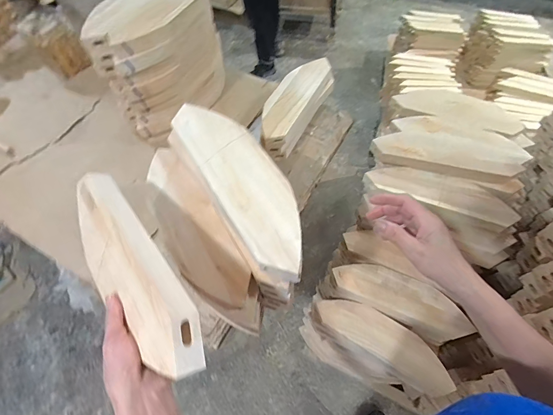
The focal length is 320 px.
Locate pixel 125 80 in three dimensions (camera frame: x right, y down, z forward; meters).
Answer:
(-0.317, -0.267, 0.667)

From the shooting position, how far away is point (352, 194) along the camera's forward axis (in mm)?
1476

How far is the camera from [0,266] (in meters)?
1.36

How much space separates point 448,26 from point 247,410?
1941 millimetres

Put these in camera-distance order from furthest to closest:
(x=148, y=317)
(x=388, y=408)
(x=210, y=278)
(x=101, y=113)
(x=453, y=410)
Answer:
(x=388, y=408), (x=101, y=113), (x=210, y=278), (x=148, y=317), (x=453, y=410)

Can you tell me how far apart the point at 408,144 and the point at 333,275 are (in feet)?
1.18

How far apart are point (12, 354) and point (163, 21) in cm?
133.6

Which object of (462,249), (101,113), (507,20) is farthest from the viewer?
(507,20)

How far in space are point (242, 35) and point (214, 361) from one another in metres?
1.96

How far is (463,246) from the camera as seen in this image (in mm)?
751

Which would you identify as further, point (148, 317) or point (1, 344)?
point (1, 344)

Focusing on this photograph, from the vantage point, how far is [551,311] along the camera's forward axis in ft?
1.88

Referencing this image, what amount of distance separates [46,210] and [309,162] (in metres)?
0.63

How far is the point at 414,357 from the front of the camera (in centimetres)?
71.3

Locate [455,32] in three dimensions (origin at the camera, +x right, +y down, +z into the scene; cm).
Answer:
(88.4, -86.5, 156.9)

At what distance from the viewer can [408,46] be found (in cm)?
158.1

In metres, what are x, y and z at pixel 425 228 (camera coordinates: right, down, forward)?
(0.174, 0.025, 0.372)

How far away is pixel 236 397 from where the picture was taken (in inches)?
43.75

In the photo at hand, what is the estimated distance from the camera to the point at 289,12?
203.4cm

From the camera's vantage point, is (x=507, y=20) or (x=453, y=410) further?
(x=507, y=20)

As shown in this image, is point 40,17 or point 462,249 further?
point 40,17

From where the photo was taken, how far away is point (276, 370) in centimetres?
115.9

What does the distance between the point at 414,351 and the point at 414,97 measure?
62.2 cm
